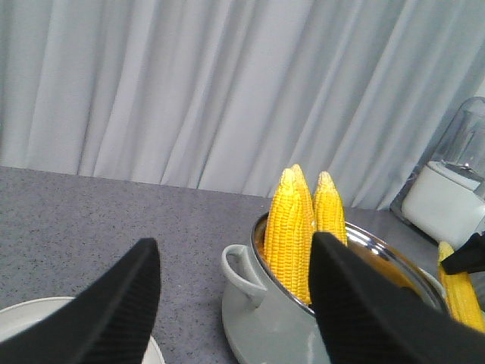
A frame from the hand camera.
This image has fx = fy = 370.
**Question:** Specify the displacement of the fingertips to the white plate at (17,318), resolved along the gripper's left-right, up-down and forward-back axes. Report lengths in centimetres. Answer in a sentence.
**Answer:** The white plate at (17,318) is 21.4 centimetres to the left, 21.0 centimetres down and 20.0 centimetres forward.

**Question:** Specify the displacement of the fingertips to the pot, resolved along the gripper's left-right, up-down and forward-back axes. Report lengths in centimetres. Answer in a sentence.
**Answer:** The pot is 4.0 centimetres to the right, 21.6 centimetres down and 19.0 centimetres forward.

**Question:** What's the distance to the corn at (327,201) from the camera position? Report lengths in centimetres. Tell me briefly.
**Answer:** Around 51.9 centimetres.

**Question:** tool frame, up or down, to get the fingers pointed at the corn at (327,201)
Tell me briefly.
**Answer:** Move down.

